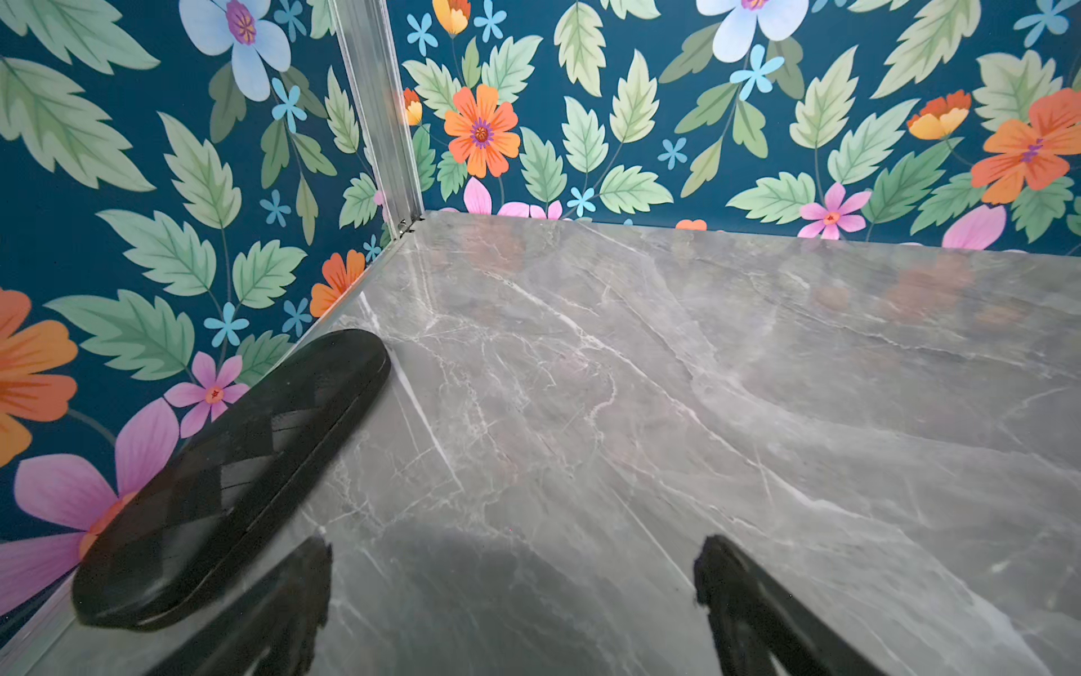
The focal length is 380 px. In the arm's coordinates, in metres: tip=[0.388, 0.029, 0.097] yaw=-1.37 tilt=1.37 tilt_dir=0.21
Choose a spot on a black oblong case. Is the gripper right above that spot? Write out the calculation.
Black oblong case: pixel (235, 479)
Where the gripper would land: (529, 662)
Offset right in the picture ≈ -0.131 m
Offset up in the picture ≈ 0.053 m
Picture right, in the arm's axes = (cos(yaw), sin(yaw)) = (cos(-1.37), sin(-1.37)) = (0.199, -0.980)
Picture up, in the arm's axes = (-sin(yaw), cos(yaw)) = (0.980, 0.199)
Move = offset right · picture right + offset up · picture up = -0.131 · (0.199, -0.980) + 0.053 · (0.980, 0.199) = (0.026, 0.139) m
Goal = tip + move = (0.388, 0.029) + (0.026, 0.139) = (0.414, 0.168) m
Length of the move = √(0.026² + 0.139²) = 0.141 m
Lined up (within 0.02 m)? 0.141 ≥ 0.02, so no
